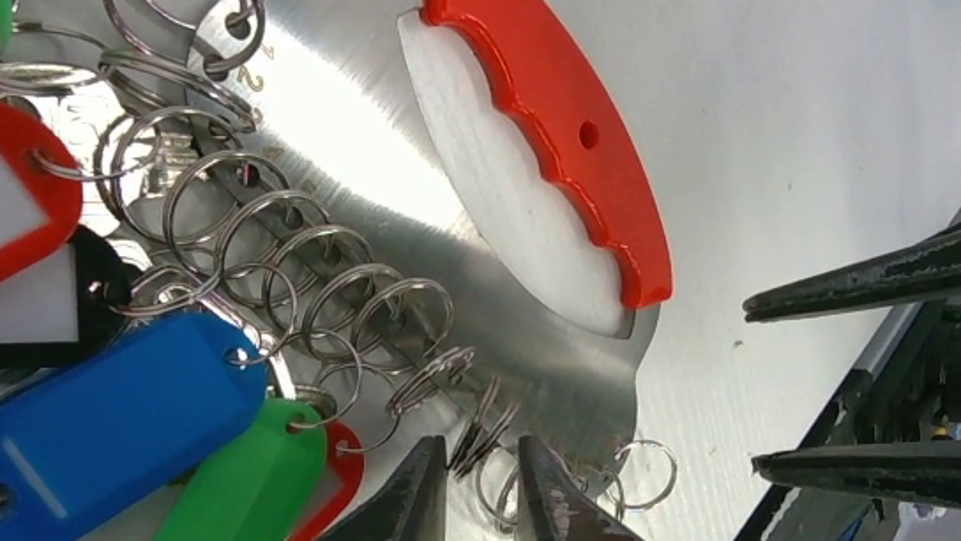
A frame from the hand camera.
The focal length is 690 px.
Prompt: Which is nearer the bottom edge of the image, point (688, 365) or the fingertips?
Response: The fingertips.

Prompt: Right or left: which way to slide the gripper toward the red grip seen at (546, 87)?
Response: right

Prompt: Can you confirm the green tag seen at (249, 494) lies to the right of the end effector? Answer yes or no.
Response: No.

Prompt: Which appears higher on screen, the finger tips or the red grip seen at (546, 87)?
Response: The red grip seen at (546, 87).

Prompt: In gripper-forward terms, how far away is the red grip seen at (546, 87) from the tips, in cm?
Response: 7.2

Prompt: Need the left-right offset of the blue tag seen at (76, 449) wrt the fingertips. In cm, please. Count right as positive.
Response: -5.7

